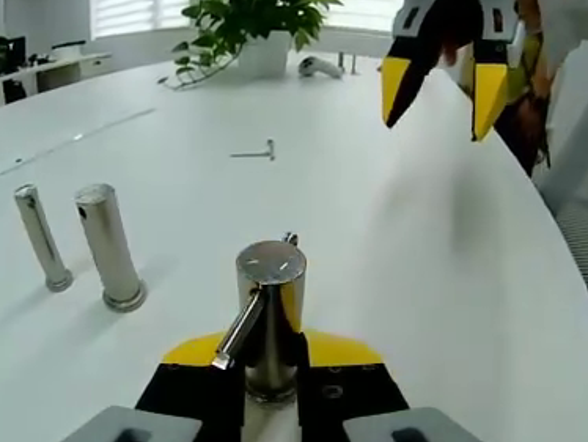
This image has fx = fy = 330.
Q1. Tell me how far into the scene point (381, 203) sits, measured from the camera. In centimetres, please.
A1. 26.4 cm.

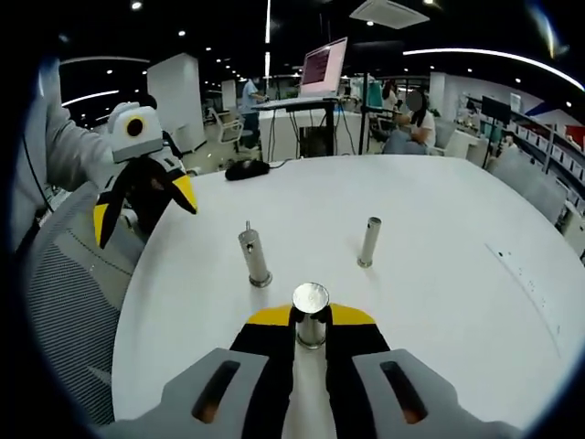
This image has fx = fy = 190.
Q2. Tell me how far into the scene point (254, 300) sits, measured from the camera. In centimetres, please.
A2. 18.4 cm.

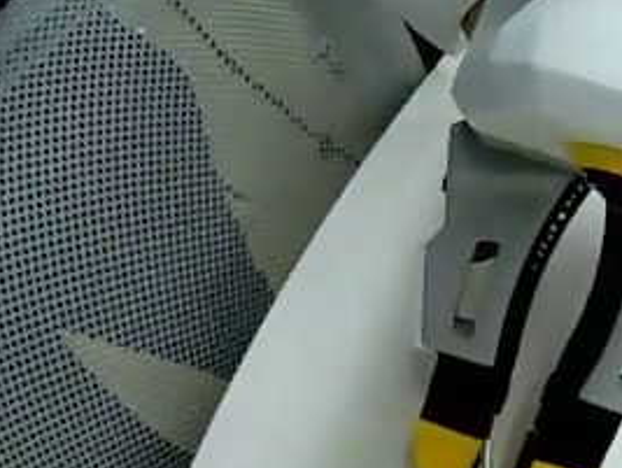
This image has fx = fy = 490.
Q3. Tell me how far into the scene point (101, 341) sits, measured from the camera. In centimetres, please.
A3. 21.9 cm.

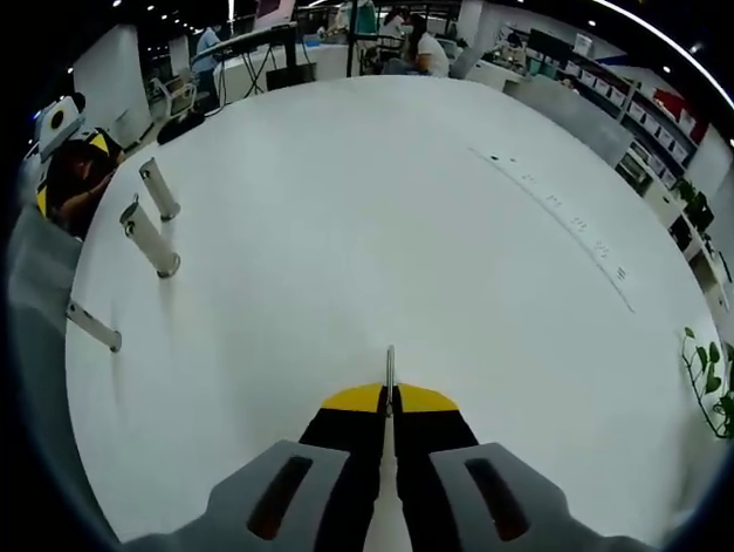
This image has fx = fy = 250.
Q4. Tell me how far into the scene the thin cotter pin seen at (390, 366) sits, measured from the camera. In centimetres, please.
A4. 12.6 cm.

